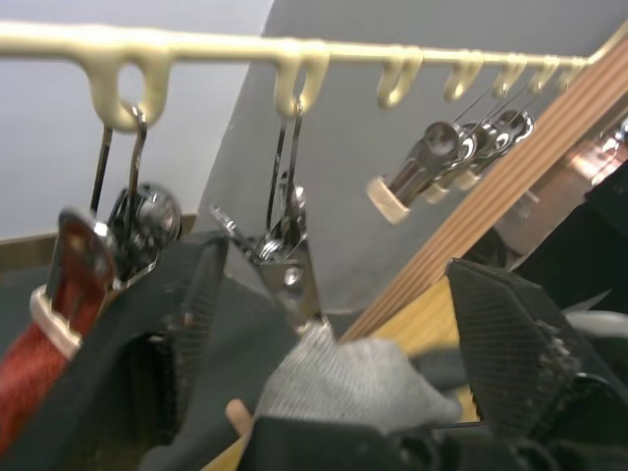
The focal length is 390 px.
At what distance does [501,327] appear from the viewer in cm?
8.2

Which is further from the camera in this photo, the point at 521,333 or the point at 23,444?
the point at 521,333

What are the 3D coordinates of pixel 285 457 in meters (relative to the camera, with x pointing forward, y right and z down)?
(0.050, -0.004, 0.029)

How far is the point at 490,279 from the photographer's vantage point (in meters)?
0.090

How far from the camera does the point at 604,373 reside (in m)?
0.064

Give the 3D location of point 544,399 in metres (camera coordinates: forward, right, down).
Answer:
(0.068, 0.041, 0.030)

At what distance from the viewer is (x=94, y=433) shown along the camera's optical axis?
0.211ft

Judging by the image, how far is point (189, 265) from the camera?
77 millimetres

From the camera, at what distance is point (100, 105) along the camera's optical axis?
115 mm

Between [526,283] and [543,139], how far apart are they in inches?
15.34

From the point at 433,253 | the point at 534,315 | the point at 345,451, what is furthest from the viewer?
the point at 433,253

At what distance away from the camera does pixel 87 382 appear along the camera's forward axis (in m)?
0.063

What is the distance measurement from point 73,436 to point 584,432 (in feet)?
0.276

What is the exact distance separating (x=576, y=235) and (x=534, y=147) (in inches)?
21.99

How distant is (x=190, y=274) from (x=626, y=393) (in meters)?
0.079

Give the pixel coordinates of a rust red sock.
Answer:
[39,362]

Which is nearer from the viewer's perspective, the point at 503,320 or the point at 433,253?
the point at 503,320

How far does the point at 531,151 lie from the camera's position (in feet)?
1.336
